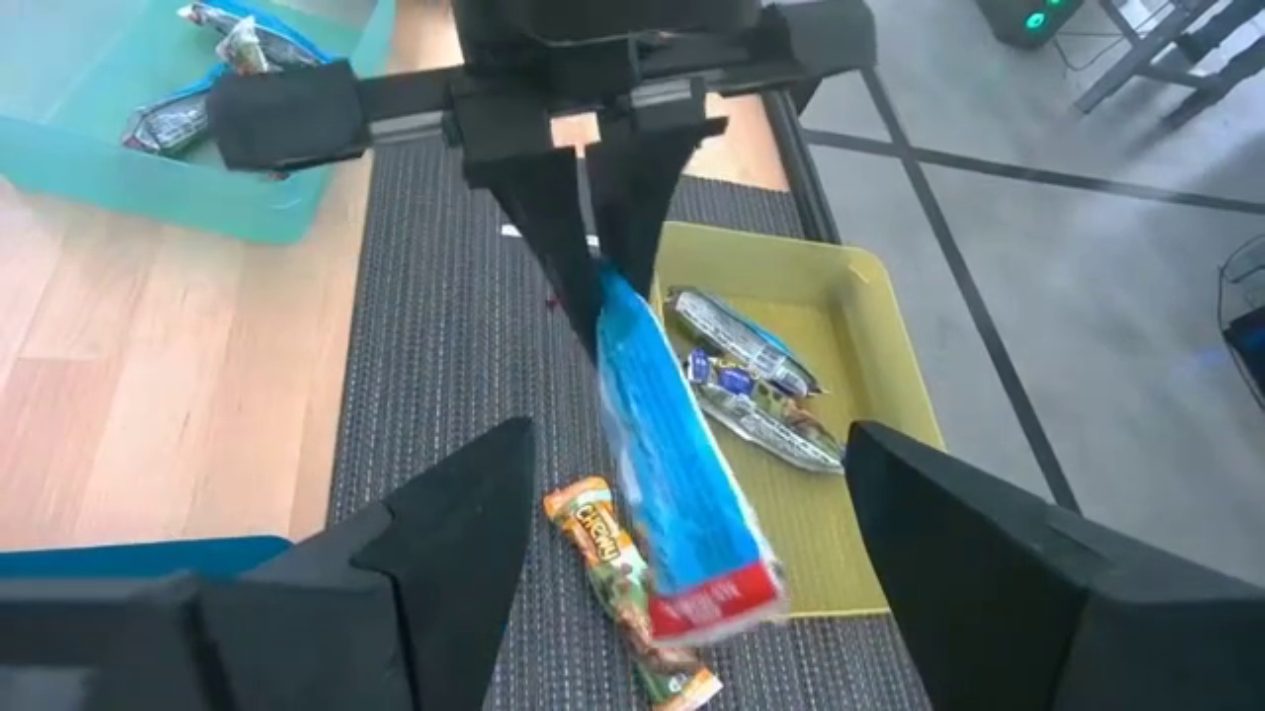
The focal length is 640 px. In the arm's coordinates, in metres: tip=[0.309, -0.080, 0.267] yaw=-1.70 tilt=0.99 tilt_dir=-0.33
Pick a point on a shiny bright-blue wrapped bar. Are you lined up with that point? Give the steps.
Shiny bright-blue wrapped bar: pixel (673, 484)
Going straight down, the gripper lands at: (496, 678)
Error right in the picture ≈ 0.012 m
Error up in the picture ≈ 0.015 m
Picture right, in the arm's axes = (cos(yaw), sin(yaw)) = (cos(-1.70), sin(-1.70)) = (-0.129, -0.992)
Picture up, in the arm's axes = (-sin(yaw), cos(yaw)) = (0.992, -0.129)
Move = error right × picture right + error up × picture up = 0.012 × (-0.129, -0.992) + 0.015 × (0.992, -0.129) = (0.013, -0.014) m
New position = tip + move = (0.309, -0.080) + (0.013, -0.014) = (0.322, -0.094) m
Distance to move = √(0.013² + (-0.014)²) = 0.019 m
Lined up (within 0.02 m)? 0.019 < 0.02, so yes
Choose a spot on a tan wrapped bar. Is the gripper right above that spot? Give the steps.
Tan wrapped bar: pixel (629, 585)
Going straight down, the gripper lands at: (496, 678)
Error right in the picture ≈ 0.063 m
Error up in the picture ≈ 0.045 m
Picture right, in the arm's axes = (cos(yaw), sin(yaw)) = (cos(-1.70), sin(-1.70)) = (-0.129, -0.992)
Picture up, in the arm's axes = (-sin(yaw), cos(yaw)) = (0.992, -0.129)
Move = error right × picture right + error up × picture up = 0.063 × (-0.129, -0.992) + 0.045 × (0.992, -0.129) = (0.037, -0.068) m
New position = tip + move = (0.309, -0.080) + (0.037, -0.068) = (0.346, -0.148) m
Distance to move = √(0.037² + (-0.068)²) = 0.077 m
Lined up (within 0.02 m)? 0.077 ≥ 0.02, so no
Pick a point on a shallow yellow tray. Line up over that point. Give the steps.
Shallow yellow tray: pixel (854, 326)
Going straight down, the gripper lands at: (496, 678)
Error right in the picture ≈ 0.237 m
Error up in the picture ≈ 0.248 m
Picture right, in the arm's axes = (cos(yaw), sin(yaw)) = (cos(-1.70), sin(-1.70)) = (-0.129, -0.992)
Picture up, in the arm's axes = (-sin(yaw), cos(yaw)) = (0.992, -0.129)
Move = error right × picture right + error up × picture up = 0.237 × (-0.129, -0.992) + 0.248 × (0.992, -0.129) = (0.215, -0.267) m
New position = tip + move = (0.309, -0.080) + (0.215, -0.267) = (0.524, -0.347) m
Distance to move = √(0.215² + (-0.267)²) = 0.343 m
Already lined up (within 0.02 m)? 0.343 ≥ 0.02, so no
